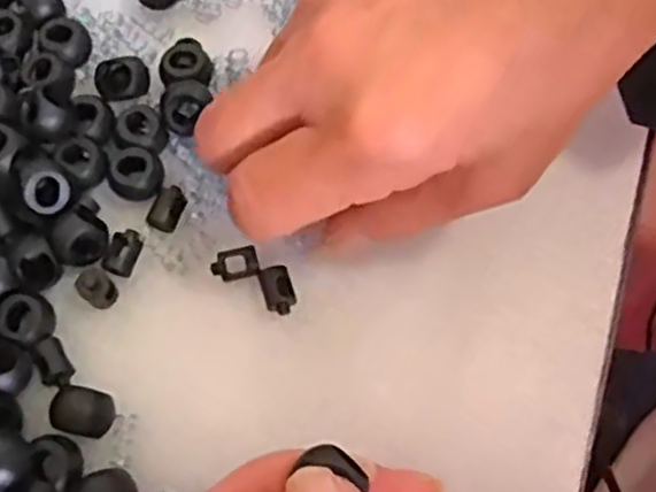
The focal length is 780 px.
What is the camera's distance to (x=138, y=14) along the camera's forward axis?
0.28 meters

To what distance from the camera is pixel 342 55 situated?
7.28 inches

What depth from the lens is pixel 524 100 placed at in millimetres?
188

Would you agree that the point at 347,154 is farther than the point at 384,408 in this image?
No

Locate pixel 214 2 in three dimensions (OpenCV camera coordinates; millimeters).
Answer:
(-41, -88, 283)

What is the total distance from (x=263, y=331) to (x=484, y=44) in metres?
0.11

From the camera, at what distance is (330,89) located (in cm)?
18.6

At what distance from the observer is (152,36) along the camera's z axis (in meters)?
0.28

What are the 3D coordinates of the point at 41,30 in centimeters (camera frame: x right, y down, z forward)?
(-9.7, -7.3, 26.6)

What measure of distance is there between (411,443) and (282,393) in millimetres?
41

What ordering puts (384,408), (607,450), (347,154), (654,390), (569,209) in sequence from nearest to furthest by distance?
(347,154)
(384,408)
(569,209)
(607,450)
(654,390)

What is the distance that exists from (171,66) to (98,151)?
38mm

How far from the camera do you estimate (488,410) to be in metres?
0.23

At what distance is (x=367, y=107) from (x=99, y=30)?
0.456 ft

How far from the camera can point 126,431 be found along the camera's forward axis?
231 millimetres

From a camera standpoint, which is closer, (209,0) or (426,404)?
(426,404)

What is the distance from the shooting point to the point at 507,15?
18.1cm

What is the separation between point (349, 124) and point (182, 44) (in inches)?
4.30

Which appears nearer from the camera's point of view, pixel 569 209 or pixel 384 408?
pixel 384 408

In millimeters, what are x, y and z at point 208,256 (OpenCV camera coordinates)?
(-38, 3, 248)

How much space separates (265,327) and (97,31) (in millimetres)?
123

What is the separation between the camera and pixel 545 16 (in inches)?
7.12

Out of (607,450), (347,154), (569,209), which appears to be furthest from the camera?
(607,450)
